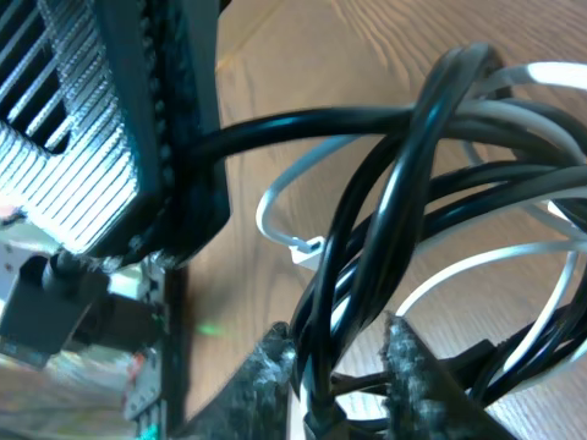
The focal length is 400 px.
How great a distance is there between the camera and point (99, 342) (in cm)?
45.8

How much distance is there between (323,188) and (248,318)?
0.159 meters

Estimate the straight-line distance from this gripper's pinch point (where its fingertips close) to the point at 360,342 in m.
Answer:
0.229

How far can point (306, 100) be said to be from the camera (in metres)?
0.538

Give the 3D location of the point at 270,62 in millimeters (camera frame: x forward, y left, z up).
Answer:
(686, 37, 270)

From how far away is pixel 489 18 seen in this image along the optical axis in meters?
0.359

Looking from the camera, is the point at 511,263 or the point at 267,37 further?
the point at 267,37

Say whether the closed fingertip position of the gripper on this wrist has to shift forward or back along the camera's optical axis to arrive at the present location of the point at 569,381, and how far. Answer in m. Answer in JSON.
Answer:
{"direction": "forward", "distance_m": 0.107}

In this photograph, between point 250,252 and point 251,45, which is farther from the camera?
point 251,45

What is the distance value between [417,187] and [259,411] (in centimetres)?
4.7

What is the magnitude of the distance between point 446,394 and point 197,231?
0.047 metres

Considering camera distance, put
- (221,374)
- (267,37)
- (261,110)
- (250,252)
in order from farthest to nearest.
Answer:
(267,37), (261,110), (250,252), (221,374)

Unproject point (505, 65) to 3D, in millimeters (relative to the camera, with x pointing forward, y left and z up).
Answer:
(323, -181, 133)

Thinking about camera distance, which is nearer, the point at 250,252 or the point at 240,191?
the point at 250,252

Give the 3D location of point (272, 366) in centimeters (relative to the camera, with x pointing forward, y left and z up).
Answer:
(7.7, 0.4, -2.8)

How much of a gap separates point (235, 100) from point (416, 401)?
0.715m

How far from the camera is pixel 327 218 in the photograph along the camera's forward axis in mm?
404

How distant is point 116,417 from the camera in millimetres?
475

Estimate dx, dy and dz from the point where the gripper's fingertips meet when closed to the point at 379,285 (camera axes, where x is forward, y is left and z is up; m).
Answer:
(-0.014, -0.010, 0.021)

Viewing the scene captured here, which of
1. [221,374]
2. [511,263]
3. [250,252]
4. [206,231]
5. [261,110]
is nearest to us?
[206,231]

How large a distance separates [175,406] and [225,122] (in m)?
0.457

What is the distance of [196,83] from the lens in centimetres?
7.2

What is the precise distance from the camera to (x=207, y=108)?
0.072 metres

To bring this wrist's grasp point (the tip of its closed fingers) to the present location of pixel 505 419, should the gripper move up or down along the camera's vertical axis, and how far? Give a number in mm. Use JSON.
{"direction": "down", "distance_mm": 80}

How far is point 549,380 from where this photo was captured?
207 mm

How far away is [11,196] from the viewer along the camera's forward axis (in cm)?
6.2

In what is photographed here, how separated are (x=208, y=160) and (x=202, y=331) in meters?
0.444
